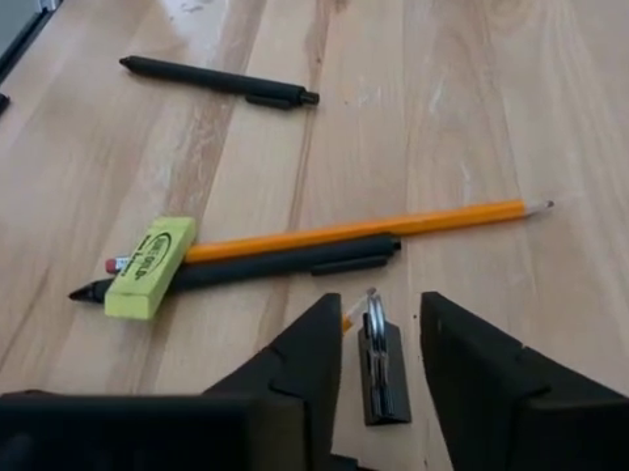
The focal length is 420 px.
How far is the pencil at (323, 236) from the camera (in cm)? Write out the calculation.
Actual size ~ 15.1 cm
Endpoints: (184, 256), (553, 204)
Apparent size = sqrt((553 - 184)**2 + (256 - 204)**2) = 373 px
Distance from the camera = focal length * actual size / apparent size = 420 * 15.1 / 373 = 17.0 cm
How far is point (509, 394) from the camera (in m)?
0.059
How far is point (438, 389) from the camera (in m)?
0.088
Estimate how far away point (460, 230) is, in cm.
17.0
